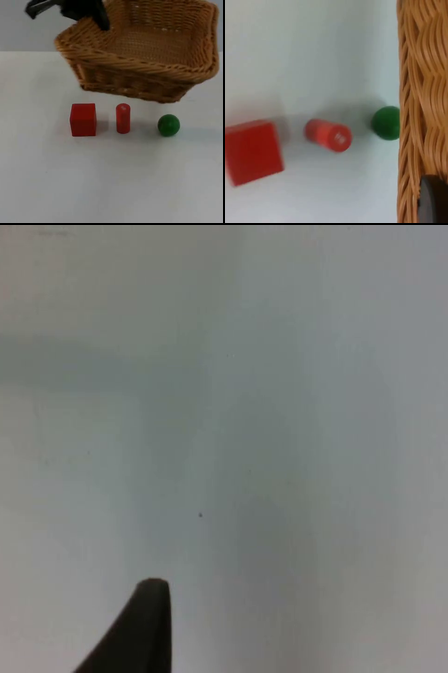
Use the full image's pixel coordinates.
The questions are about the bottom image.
- For this image, is the spot at [185, 572] less than 10 inches away from the camera? (yes/no)
- no
- For this image, is the spot at [206, 249] less than 7 inches away from the camera? (yes/no)
- no
- For this image, is the spot at [124, 426] less than 10 inches away from the camera? (yes/no)
- no
- For this image, is the spot at [442, 484] less than 8 inches away from the camera? (yes/no)
- no
